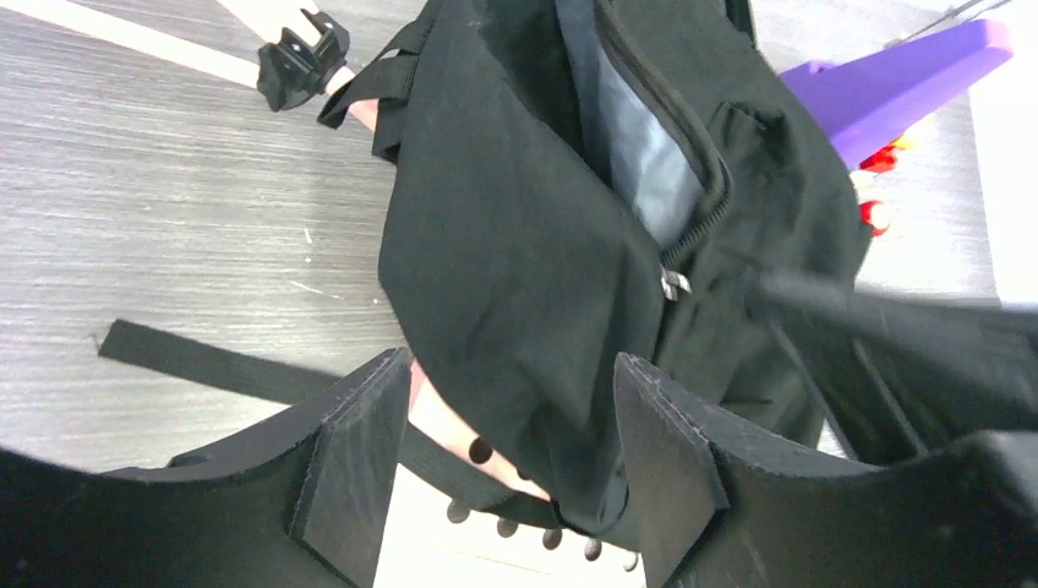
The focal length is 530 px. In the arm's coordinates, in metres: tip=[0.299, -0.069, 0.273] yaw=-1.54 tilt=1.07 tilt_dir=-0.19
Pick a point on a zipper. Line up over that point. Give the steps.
Zipper: pixel (686, 129)
Where the gripper would land: (434, 367)
Error right in the image: about 0.077 m
Error up in the image: about 0.089 m
Image right, in the arm's axes = (cos(yaw), sin(yaw)) = (cos(-1.54), sin(-1.54)) = (0.031, -1.000)
Image up, in the arm's axes = (-sin(yaw), cos(yaw)) = (1.000, 0.031)
Move = error right * image right + error up * image up = 0.077 * (0.031, -1.000) + 0.089 * (1.000, 0.031) = (0.091, -0.074) m
Target = tip + move = (0.299, -0.069) + (0.091, -0.074) = (0.390, -0.143) m
Length of the move = sqrt(0.091^2 + (-0.074)^2) = 0.117 m
Lined up to begin with (within 0.02 m)? 0.117 >= 0.02, so no
